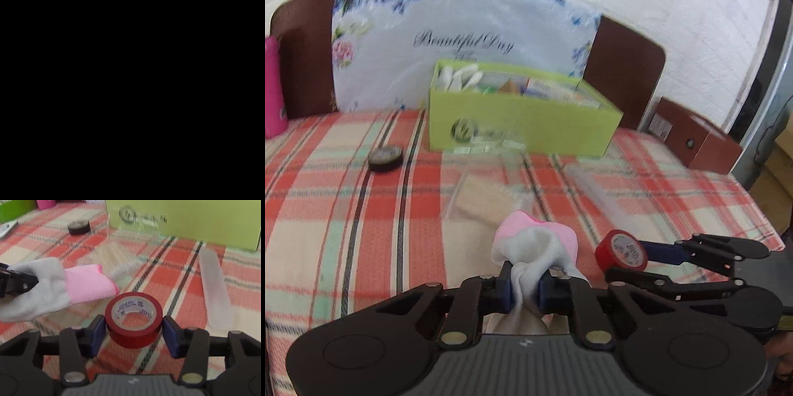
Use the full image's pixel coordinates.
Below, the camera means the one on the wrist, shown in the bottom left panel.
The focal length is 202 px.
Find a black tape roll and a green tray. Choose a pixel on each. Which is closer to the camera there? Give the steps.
Black tape roll: at (77, 227), depth ~ 37.8 cm
Green tray: at (6, 205), depth ~ 52.1 cm
Comparison: 37.8 < 52.1
Answer: black tape roll
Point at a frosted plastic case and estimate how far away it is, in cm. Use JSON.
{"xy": [214, 289], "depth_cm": 22.5}
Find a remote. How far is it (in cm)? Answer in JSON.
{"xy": [2, 229], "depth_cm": 45.4}
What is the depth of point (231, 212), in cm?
26.3
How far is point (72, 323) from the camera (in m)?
0.21
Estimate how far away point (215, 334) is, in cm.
18.3
